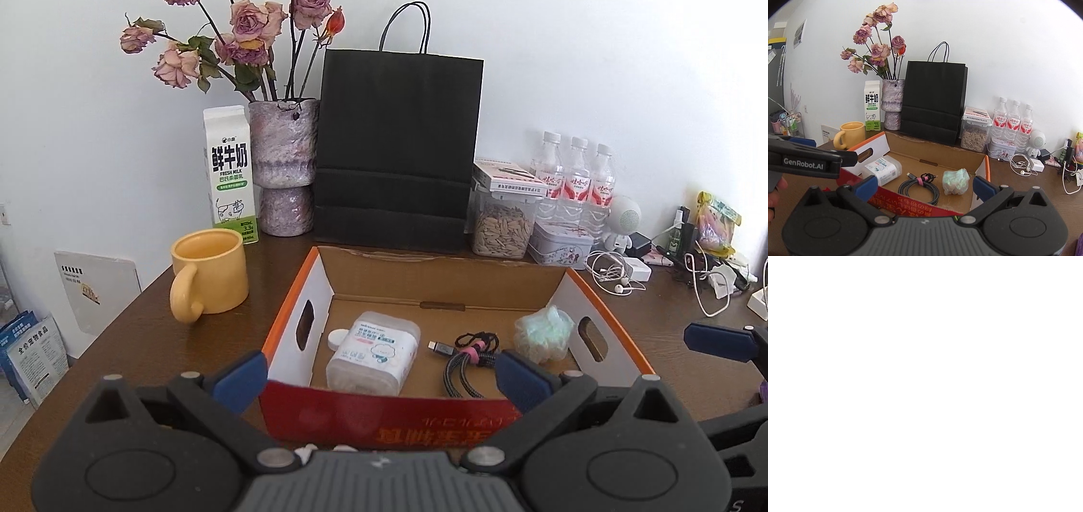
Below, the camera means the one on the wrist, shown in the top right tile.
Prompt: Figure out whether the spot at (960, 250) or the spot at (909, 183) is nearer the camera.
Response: The spot at (960, 250)

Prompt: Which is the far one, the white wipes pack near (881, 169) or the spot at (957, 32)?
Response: The spot at (957, 32)

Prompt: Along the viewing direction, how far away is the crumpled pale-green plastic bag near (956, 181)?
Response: 30.1 centimetres

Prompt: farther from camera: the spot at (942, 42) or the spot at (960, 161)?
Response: The spot at (942, 42)

